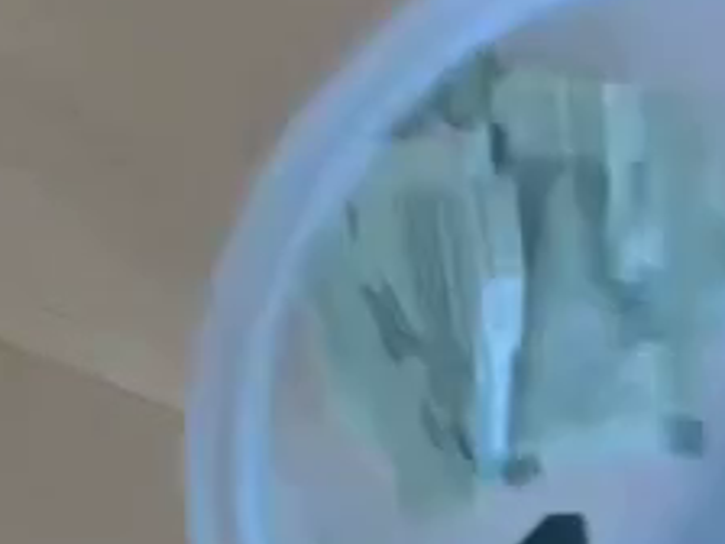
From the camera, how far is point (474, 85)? 6.1 inches
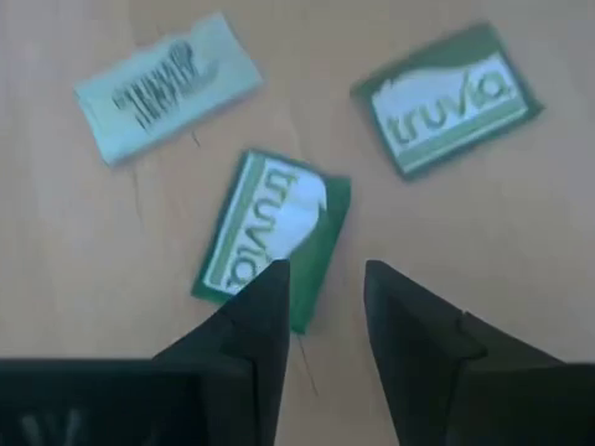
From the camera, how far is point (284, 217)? 5.2 inches
